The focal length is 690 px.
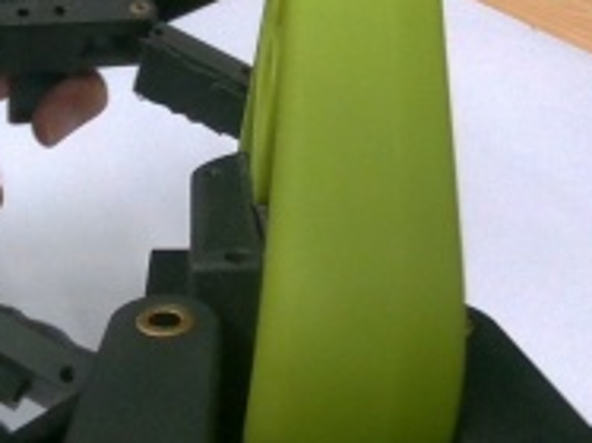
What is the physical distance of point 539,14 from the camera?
53.4 centimetres

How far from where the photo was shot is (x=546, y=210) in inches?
14.66

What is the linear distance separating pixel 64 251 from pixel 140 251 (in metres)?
0.046

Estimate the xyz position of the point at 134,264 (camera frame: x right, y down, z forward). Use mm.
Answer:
(-88, 23, 368)

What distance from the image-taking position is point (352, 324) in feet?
0.212

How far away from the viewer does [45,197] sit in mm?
410

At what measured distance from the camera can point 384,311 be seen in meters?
0.065

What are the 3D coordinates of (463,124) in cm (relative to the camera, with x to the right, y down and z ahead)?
(9.8, -5.8, 42.6)

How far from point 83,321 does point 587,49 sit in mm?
383

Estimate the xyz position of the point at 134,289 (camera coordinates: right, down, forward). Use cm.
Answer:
(-8.5, 3.5, 35.5)

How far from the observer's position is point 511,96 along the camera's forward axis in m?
0.438

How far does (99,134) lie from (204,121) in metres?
0.266

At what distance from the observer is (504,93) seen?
44.2cm

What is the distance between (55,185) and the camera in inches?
16.40

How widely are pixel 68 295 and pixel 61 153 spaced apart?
12.4 cm

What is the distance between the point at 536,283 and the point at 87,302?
0.220 meters

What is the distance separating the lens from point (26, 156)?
439 millimetres
